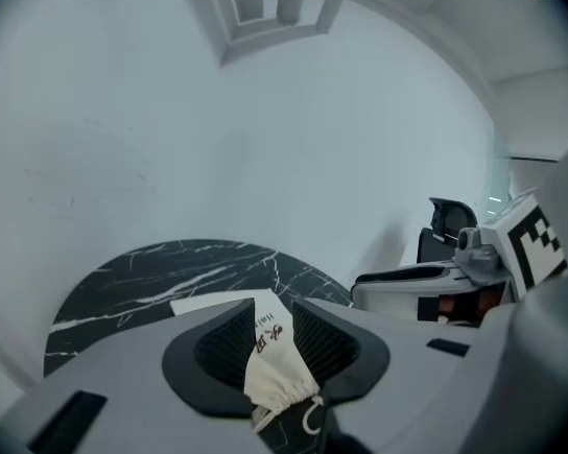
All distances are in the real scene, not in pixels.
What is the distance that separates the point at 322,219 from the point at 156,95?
918 millimetres

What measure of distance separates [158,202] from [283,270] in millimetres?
548

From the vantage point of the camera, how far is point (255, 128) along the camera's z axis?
72.6 centimetres

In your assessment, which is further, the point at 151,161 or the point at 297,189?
the point at 297,189

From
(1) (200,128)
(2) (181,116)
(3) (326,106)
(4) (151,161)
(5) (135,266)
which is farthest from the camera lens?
(3) (326,106)

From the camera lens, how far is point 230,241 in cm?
69.2

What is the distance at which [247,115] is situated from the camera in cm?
70.3

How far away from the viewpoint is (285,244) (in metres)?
0.889

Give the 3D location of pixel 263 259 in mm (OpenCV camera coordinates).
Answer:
(-81, 131, 622)

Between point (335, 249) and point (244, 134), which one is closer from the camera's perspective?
point (244, 134)

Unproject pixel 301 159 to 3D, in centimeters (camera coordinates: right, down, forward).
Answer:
(9.4, -35.9, 78.8)

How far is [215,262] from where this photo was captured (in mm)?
503

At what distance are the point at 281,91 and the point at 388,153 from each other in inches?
28.59

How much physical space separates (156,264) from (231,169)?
22.99 inches

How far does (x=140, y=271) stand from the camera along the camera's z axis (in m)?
0.328

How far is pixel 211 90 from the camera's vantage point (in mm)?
596

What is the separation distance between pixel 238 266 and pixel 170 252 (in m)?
0.246

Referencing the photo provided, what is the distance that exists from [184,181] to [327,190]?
0.733 meters

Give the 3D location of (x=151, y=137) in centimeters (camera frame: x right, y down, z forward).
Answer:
(-43.1, -29.4, 37.0)

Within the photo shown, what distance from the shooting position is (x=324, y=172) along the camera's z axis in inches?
32.19

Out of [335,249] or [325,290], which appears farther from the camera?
[335,249]

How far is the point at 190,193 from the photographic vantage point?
66.0cm

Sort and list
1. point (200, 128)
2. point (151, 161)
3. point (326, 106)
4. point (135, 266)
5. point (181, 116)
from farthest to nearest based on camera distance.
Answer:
point (326, 106)
point (200, 128)
point (181, 116)
point (151, 161)
point (135, 266)
